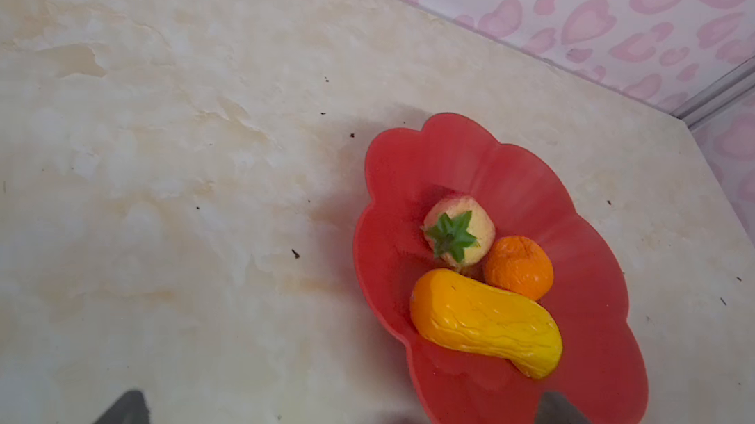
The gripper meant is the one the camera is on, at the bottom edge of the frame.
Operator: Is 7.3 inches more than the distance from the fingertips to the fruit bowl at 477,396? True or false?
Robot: false
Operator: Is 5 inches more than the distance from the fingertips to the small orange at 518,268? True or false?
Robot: false
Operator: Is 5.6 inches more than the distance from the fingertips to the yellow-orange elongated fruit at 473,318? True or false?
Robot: false
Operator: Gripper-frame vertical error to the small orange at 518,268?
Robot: 5.8 inches down
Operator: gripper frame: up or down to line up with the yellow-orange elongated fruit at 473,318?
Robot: down
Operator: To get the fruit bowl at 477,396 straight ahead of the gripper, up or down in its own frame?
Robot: down
